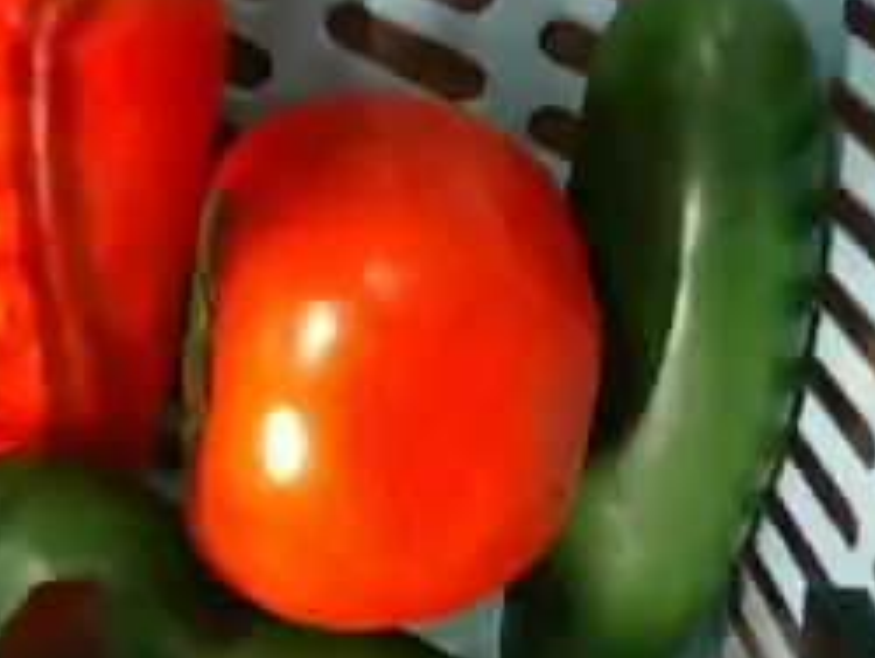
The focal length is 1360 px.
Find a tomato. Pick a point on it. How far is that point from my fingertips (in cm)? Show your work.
Where the fingertips would meet: pixel (462, 614), depth ~ 15.6 cm
Tomato: pixel (404, 327), depth ~ 20.1 cm
Ahead = object depth - fingertip depth = 20.1 - 15.6 = 4.5 cm
Right of the fingertips ~ -1.1 cm
Down from the fingertips ~ -2.7 cm
Total distance = sqrt(ahead**2 + right**2 + down**2) = sqrt(4.5**2 + (-1.1)**2 + (-2.7)**2) = 5.4 cm
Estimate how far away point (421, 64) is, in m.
0.260
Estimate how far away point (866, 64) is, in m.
0.238
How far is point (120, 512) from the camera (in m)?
0.231
